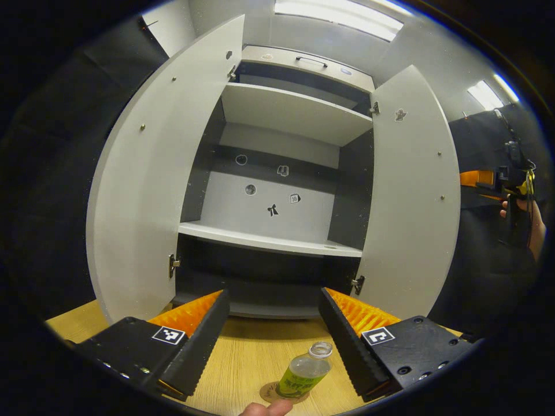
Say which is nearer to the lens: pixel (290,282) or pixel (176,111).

pixel (176,111)

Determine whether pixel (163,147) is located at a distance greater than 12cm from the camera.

yes

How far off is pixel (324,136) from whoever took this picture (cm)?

64.3

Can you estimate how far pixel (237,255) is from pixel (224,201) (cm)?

22.4

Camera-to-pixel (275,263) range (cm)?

65.7

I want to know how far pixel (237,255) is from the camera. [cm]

63.7

